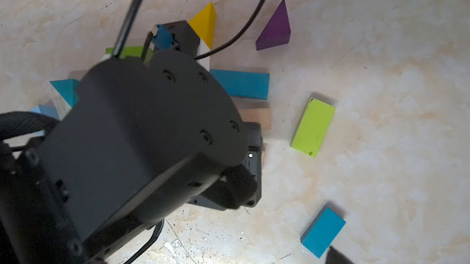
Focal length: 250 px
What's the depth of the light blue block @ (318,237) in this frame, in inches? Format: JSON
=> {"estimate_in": 11}
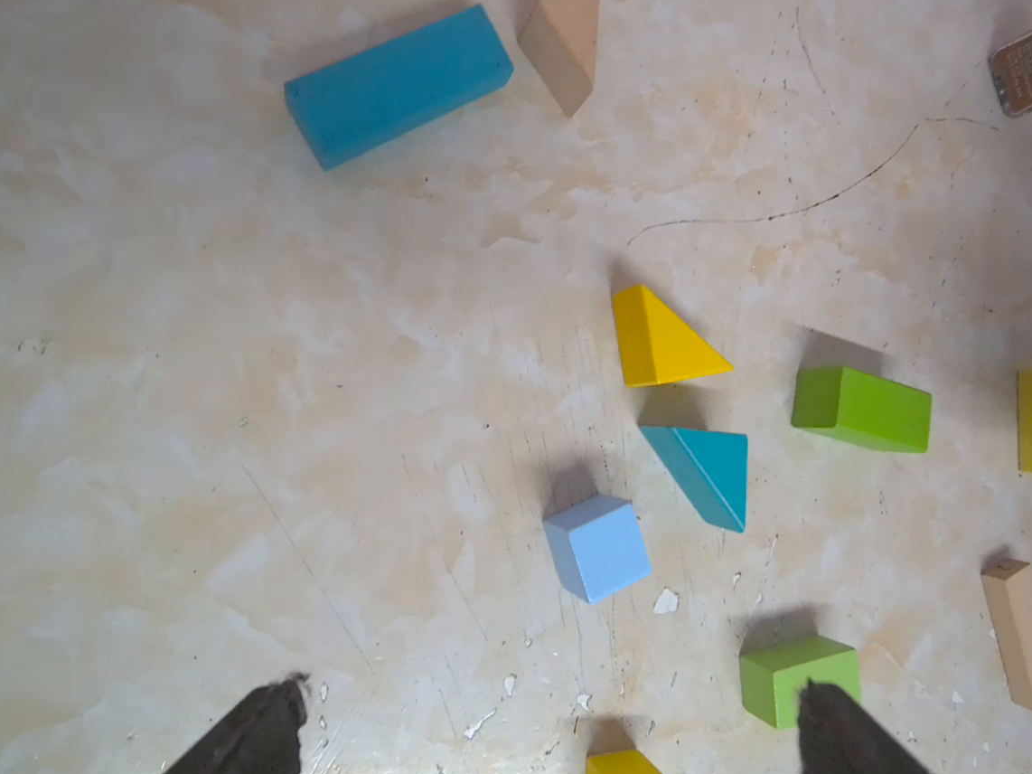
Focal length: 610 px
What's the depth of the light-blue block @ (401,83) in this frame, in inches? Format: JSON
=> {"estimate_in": 10}
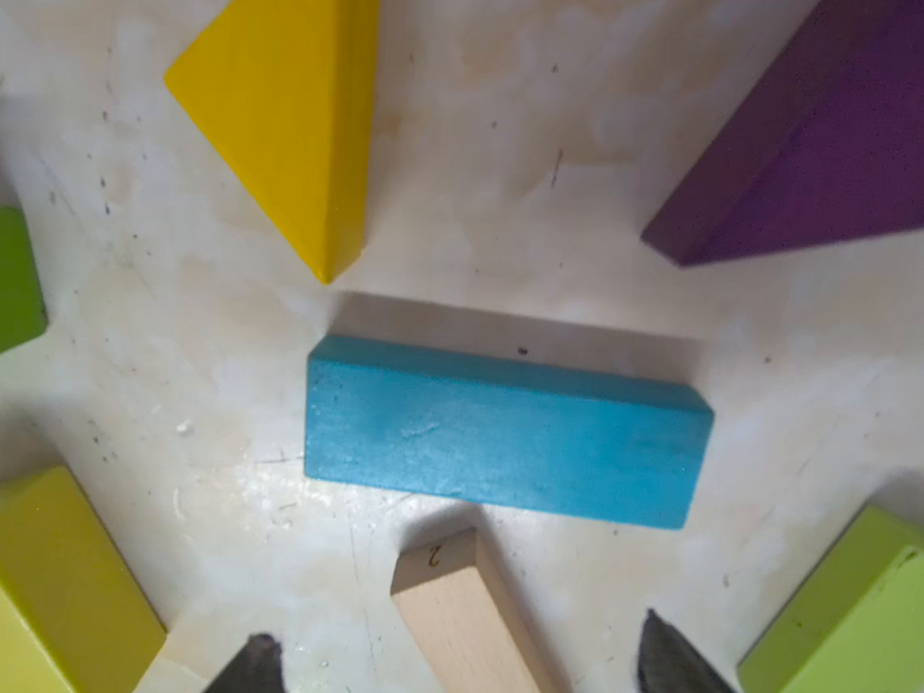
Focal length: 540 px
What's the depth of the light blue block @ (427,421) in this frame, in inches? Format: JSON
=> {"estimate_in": 5}
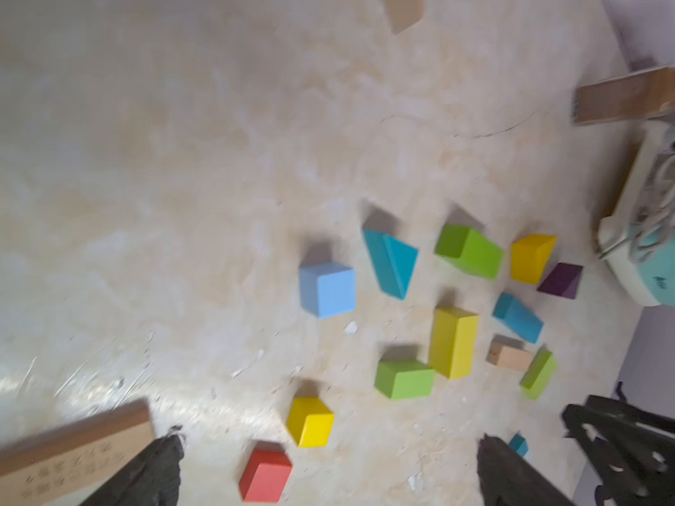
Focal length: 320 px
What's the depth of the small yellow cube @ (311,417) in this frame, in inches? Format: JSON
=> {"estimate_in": 9}
